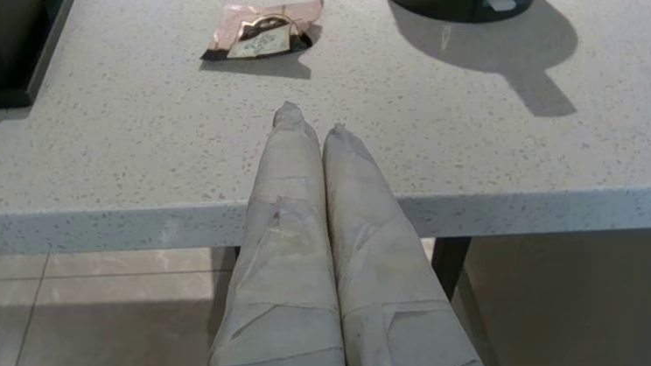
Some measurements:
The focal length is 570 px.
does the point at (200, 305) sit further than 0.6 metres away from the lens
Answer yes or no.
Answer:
Yes
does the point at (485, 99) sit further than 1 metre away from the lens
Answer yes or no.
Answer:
No
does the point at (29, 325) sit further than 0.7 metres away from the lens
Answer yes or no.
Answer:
Yes
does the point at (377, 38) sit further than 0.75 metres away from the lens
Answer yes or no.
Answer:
No
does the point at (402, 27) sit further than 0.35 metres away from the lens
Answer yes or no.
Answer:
Yes
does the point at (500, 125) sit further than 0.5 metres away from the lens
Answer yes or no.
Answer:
No
